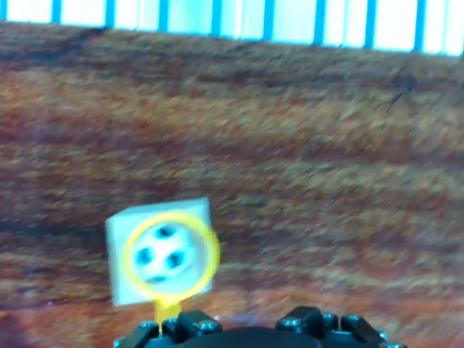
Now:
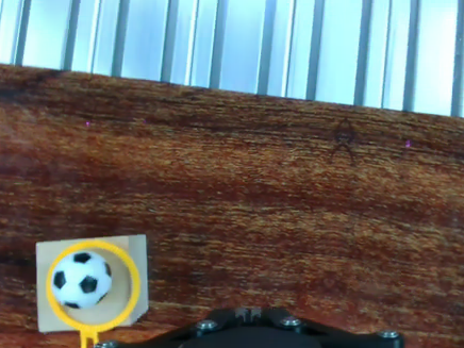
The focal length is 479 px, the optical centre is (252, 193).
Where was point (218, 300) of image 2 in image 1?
[279, 260]
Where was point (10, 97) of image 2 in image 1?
[52, 61]
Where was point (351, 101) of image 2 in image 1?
[411, 44]
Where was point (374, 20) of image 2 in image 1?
out of view
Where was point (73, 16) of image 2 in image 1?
out of view
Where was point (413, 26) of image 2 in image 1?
out of view
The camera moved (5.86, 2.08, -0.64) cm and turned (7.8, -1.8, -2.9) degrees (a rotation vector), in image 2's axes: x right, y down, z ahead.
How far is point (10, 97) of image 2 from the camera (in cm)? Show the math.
Same point in image 1: (52, 61)
Lens distortion: small
With the camera's turn undone = (52, 61) rotated by (-7.8, 1.8, 2.9) degrees = (80, 121)
Shift in x = 80 − 10 = 70 px
Pixels from centre = 80 − 252 = -172 px
Depth = (focal length × move right − pixels from centre × move ahead) / shift = (479 × 5.86 − (-172) × (-0.64)) / 70 = (2806.94 − 110.08) / 70 = 2696.86 / 70 = 38.5 cm
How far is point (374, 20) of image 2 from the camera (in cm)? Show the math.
Same point in image 1: out of view, so can't triangulate
Depth ≈ 39.3 cm
